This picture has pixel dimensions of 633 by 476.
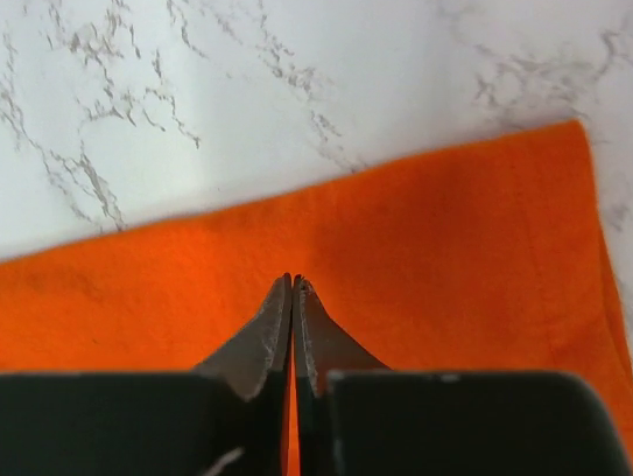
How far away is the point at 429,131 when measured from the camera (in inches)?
6.03

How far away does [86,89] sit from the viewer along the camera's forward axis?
18.3 centimetres

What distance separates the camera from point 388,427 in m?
0.032

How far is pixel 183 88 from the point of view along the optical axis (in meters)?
0.172

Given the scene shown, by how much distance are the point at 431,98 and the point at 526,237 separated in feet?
0.178

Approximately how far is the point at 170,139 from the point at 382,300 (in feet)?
0.336

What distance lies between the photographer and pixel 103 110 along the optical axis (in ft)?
0.599

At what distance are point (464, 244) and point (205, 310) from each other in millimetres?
102

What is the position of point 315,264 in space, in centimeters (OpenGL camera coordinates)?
(-0.1, -0.9, -16.6)

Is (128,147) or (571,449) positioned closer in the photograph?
(571,449)

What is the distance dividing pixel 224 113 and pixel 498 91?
0.096m

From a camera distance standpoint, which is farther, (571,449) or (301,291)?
(301,291)

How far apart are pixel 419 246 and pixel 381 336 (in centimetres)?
3.5

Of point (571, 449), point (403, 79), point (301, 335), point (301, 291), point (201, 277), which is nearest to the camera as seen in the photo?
point (571, 449)

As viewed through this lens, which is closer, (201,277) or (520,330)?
(520,330)

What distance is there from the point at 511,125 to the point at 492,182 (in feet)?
0.064

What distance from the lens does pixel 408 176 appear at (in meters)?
0.153

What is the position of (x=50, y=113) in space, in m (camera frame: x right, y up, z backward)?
(-0.115, 0.054, -0.189)

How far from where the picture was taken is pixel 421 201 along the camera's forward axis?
0.153 meters

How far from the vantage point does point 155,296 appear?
186mm

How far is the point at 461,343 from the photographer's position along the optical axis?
0.158 metres

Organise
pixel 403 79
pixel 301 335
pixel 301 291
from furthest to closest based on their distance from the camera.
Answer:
pixel 403 79
pixel 301 291
pixel 301 335

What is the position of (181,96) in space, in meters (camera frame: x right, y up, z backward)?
(-0.052, 0.055, -0.173)
